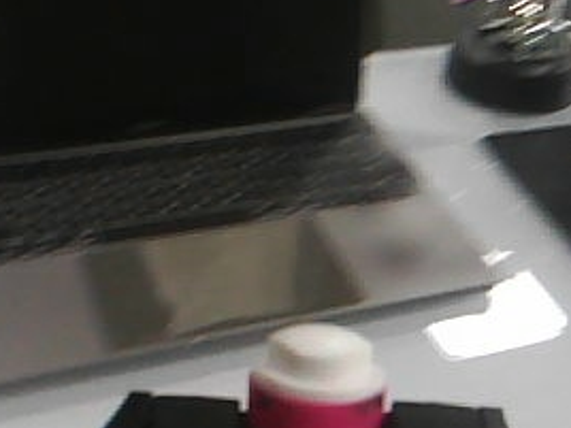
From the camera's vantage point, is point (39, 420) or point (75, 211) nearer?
point (39, 420)

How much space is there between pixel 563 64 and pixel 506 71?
0.154 feet

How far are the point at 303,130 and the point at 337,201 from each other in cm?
8.9

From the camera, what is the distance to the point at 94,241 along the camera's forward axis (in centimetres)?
58.8

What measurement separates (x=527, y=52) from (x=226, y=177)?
269 mm

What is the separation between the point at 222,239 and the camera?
597 millimetres

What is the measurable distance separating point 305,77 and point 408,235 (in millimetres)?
161

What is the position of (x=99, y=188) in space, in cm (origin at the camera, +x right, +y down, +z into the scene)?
(-11.2, -1.5, 63.4)

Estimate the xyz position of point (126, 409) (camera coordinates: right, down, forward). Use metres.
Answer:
(-0.017, 0.021, 0.111)

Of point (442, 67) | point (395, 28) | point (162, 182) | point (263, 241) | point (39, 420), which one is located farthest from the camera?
point (395, 28)

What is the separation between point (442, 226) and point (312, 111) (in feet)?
0.497

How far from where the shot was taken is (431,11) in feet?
3.332

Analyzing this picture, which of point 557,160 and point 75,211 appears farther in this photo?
point 557,160

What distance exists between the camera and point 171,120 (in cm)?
69.6

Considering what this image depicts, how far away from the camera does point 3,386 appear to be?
19.65 inches

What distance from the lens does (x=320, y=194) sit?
2.106ft

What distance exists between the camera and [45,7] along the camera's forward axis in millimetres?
638

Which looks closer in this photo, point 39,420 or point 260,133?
point 39,420

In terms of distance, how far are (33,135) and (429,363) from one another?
0.980ft

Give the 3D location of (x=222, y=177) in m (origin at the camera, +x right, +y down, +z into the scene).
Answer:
(-0.039, -0.022, 0.652)

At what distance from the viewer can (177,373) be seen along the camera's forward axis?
513 millimetres

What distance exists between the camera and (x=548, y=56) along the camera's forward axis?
776mm

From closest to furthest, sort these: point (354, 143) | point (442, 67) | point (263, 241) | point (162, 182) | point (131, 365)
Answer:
1. point (131, 365)
2. point (263, 241)
3. point (162, 182)
4. point (354, 143)
5. point (442, 67)
